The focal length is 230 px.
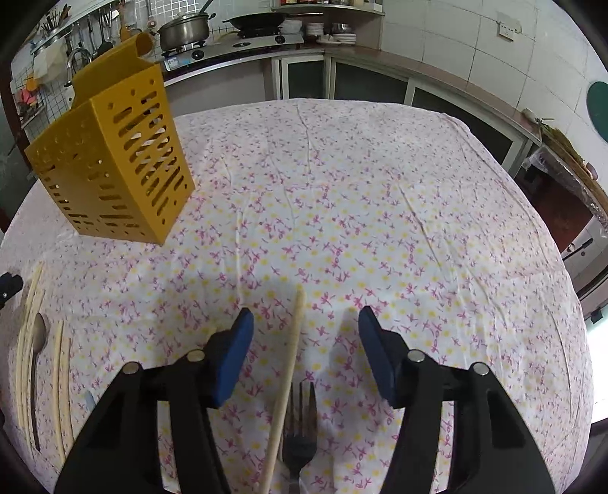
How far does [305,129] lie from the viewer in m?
0.268

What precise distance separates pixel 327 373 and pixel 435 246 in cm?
12.6

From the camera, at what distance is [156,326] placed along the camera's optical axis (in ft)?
0.428

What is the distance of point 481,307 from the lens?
133mm

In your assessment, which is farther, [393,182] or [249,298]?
[393,182]

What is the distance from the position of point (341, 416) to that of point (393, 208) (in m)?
0.163

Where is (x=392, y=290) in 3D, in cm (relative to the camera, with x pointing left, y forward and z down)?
(-5.8, 14.6, 2.7)

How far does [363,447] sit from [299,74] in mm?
1356

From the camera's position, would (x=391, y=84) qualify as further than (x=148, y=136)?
Yes

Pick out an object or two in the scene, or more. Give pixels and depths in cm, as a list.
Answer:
- yellow holder (114, 167): 10.7 cm
- single chopstick (290, 350): 12.3 cm

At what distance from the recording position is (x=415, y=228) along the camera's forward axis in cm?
17.6

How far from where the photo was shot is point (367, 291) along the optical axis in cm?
14.6

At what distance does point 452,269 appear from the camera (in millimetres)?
152

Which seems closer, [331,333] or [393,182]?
[331,333]

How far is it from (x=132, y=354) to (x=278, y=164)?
21.3 centimetres

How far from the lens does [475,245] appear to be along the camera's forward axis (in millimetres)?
165

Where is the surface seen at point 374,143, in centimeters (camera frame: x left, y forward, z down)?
(-8.4, 25.2, -12.8)

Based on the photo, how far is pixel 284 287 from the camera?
0.149m
